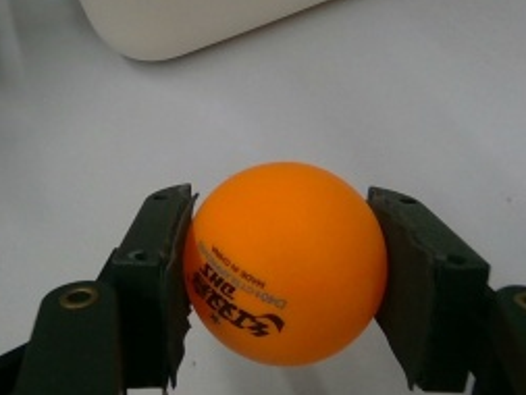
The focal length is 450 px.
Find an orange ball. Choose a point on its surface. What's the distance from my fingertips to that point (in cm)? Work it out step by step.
Where the fingertips would meet: at (270, 213), depth ≈ 11.2 cm
Orange ball: at (285, 256), depth ≈ 7.6 cm
Forward = object depth − fingertip depth = 7.6 − 11.2 = -3.6 cm
Right of the fingertips ≈ 0.0 cm
Down from the fingertips ≈ 0.5 cm
Distance = √(forward² + right² + down²) = √((-3.6)² + 0.0² + 0.5²) = 3.6 cm
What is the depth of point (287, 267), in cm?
7.6
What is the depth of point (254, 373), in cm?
14.3
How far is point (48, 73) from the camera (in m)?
0.233
